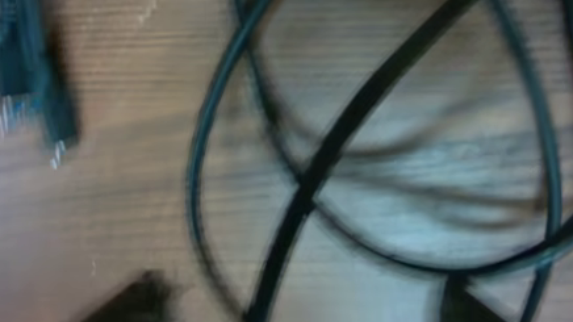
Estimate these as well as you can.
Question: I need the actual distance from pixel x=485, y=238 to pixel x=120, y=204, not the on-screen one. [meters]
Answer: 0.145

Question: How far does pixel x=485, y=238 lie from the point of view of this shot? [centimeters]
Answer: 14.9

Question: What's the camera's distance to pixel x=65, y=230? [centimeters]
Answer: 20.1

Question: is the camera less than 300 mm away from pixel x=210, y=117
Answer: yes

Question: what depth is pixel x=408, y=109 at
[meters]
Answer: 0.133

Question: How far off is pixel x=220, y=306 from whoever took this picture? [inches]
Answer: 7.9

